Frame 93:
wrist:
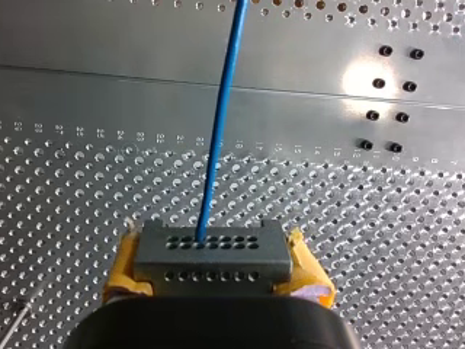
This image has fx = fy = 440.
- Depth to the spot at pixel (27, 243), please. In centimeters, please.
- Around 45.6 cm.
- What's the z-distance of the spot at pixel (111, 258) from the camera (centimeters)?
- Around 46.7 cm.
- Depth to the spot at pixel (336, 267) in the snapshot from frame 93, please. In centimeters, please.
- Around 49.0 cm.
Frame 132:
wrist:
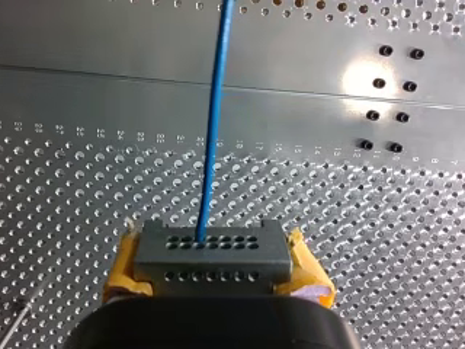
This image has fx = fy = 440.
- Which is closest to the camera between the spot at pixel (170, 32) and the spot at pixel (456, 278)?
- The spot at pixel (170, 32).
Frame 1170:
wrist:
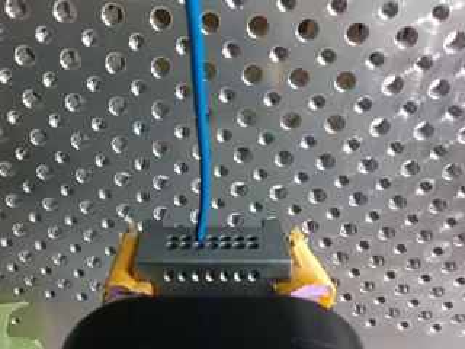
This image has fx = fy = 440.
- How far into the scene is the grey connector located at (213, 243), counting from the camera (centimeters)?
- Around 11.8 cm.
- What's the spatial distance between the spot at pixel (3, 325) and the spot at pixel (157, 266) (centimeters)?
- Around 22.3 cm.
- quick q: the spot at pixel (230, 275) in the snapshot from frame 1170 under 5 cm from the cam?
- No.
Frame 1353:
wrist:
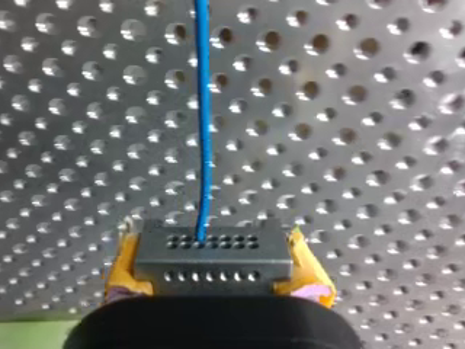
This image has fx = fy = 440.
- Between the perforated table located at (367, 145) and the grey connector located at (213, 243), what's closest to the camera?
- The grey connector.
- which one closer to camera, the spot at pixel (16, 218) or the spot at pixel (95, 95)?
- The spot at pixel (95, 95).
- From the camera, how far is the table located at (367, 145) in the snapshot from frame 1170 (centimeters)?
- Around 21.2 cm.
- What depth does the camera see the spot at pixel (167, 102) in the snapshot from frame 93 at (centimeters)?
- Around 42.6 cm.
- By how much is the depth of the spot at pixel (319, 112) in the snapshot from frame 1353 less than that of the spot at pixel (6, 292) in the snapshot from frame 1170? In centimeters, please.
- 6.6 cm.
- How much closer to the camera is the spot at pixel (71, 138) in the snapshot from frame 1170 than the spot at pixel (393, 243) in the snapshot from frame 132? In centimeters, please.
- 27.4 cm.
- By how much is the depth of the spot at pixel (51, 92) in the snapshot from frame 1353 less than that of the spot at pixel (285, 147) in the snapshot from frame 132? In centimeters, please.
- 23.4 cm.
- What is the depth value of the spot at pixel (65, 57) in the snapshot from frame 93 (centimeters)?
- Around 40.7 cm.
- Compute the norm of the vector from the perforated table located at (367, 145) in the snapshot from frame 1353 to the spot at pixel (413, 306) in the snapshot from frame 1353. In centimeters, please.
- Around 11.1 cm.
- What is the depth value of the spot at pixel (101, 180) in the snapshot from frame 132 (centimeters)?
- Around 44.2 cm.
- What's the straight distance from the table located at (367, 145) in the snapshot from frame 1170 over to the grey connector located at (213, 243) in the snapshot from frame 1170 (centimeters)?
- Around 12.1 cm.
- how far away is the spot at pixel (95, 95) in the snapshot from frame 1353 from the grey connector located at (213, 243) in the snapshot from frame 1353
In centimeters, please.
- Around 12.5 cm.
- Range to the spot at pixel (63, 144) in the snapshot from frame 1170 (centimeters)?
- Around 21.3 cm.
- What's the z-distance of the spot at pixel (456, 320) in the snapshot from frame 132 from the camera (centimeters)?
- Around 51.9 cm.
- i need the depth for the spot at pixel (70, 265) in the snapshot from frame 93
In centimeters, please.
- Around 46.6 cm.
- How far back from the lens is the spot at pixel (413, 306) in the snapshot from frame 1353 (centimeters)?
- Around 26.0 cm.
